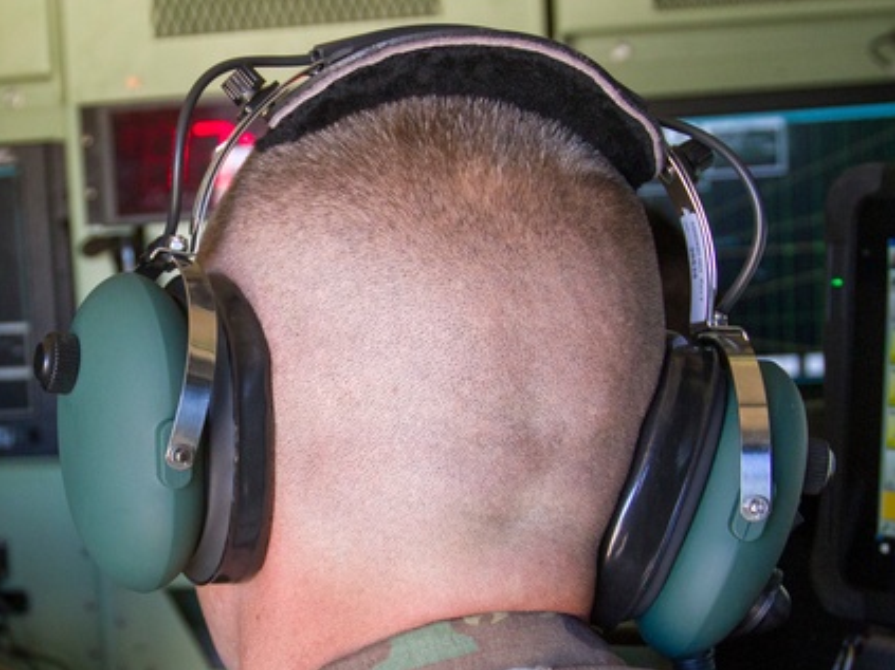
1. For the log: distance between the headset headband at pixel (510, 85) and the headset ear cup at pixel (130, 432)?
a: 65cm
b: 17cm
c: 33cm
b
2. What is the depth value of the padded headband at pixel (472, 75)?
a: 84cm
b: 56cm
a
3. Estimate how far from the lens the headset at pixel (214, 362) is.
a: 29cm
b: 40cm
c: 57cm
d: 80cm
d
